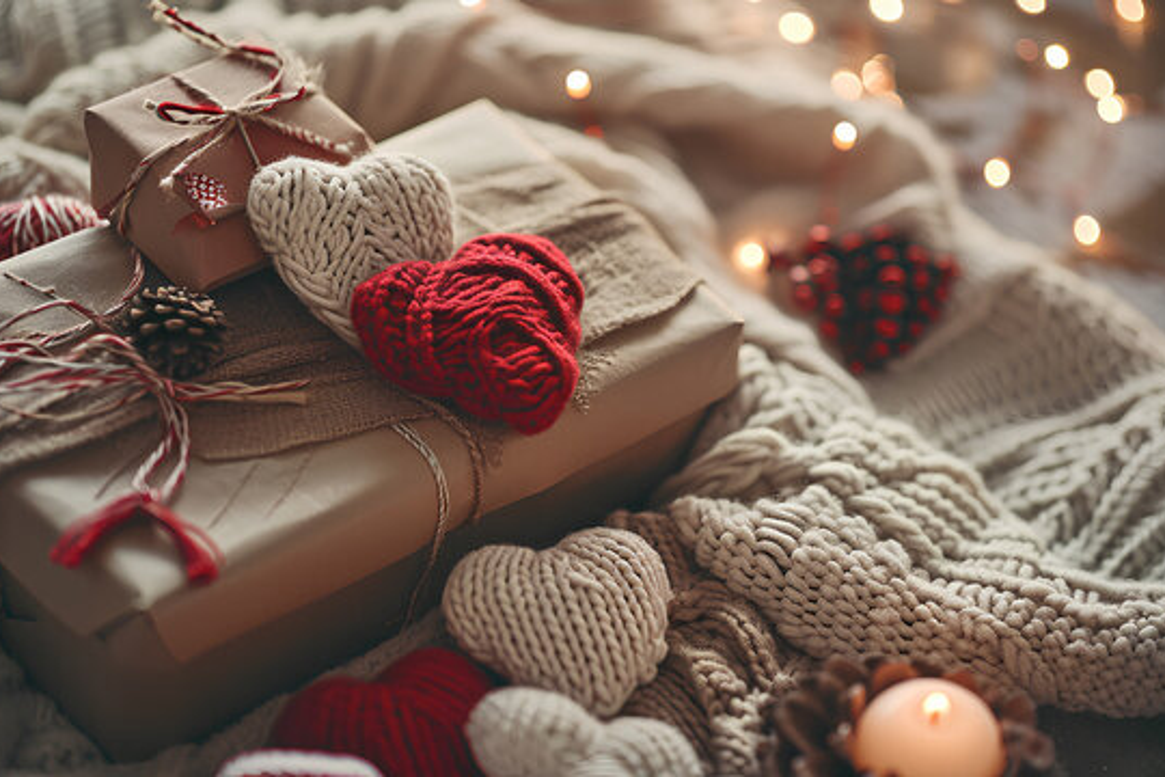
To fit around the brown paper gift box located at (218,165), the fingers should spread 9 cm.
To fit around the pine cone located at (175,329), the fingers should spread 4 cm.
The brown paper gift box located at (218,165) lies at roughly 56 cm from the camera.
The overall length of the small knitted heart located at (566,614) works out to 8 cm.
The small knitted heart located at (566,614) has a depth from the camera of 54 cm.
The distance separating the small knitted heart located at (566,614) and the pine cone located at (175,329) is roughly 17 cm.
